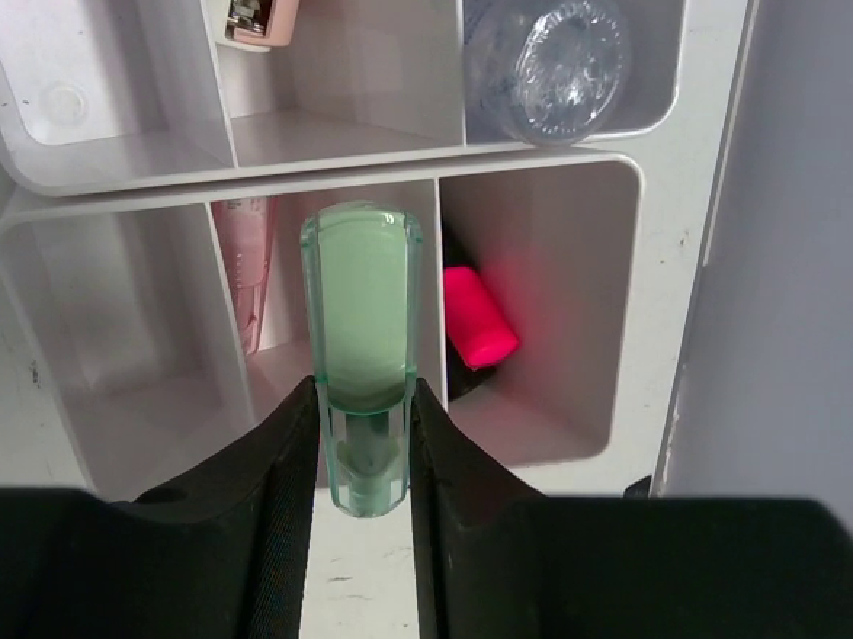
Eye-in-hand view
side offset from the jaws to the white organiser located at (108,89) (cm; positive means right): -8.9
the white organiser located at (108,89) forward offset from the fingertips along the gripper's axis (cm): 9.9
